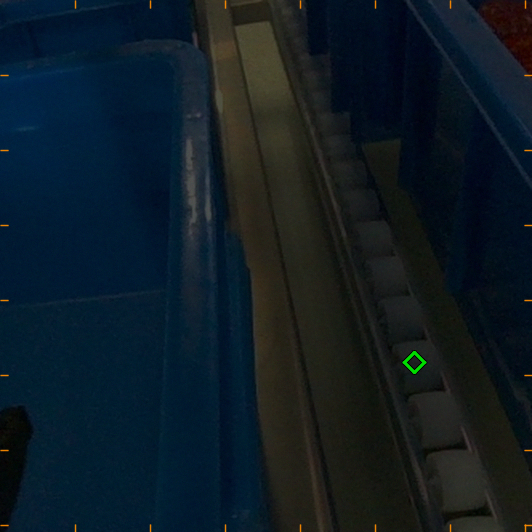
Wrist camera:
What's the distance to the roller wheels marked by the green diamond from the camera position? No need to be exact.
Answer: 0.37 metres
